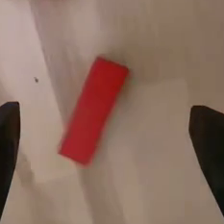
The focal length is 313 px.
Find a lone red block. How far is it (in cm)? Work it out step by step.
Pixel: (94, 109)
Edges: (71, 159), (114, 61)
Size in pixels = √((114 - 71)² + (159 - 61)²) = 107 px
Physical size ≈ 8.0 cm
Distance from the camera = focal length × physical size / size in pixels = 313 × 8.0 / 107 = 23.4 cm
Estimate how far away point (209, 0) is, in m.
0.222
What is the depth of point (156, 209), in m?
0.243
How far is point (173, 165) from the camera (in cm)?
23.8
